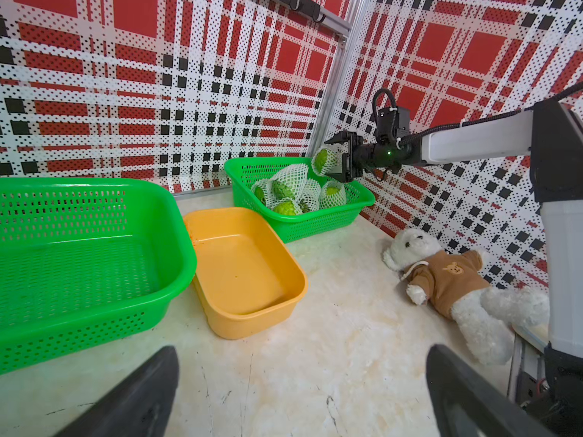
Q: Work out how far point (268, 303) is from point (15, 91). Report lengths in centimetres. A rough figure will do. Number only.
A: 50
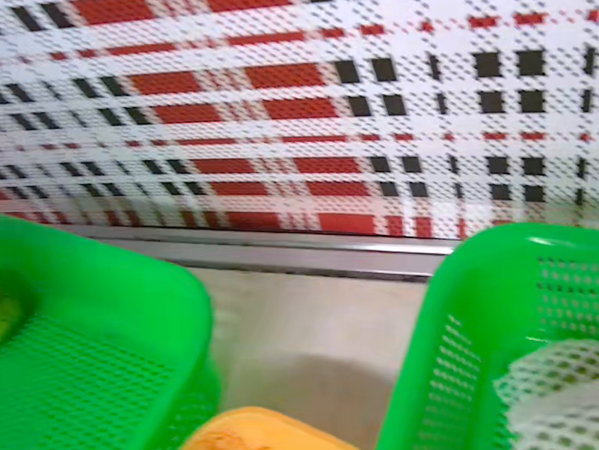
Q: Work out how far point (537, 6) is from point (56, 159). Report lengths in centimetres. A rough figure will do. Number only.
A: 53
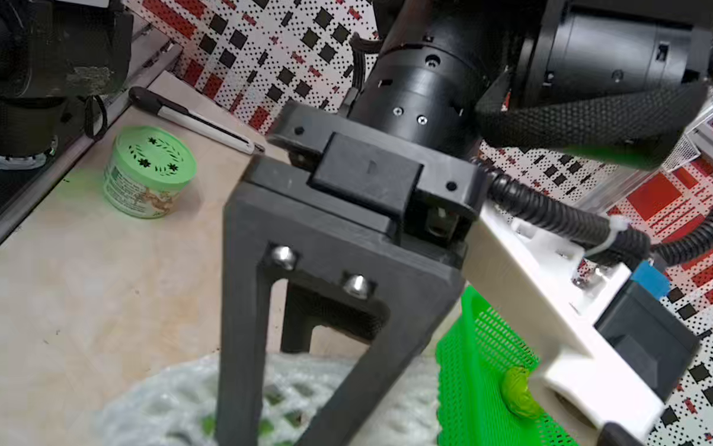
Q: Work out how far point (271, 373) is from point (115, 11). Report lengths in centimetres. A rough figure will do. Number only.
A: 28
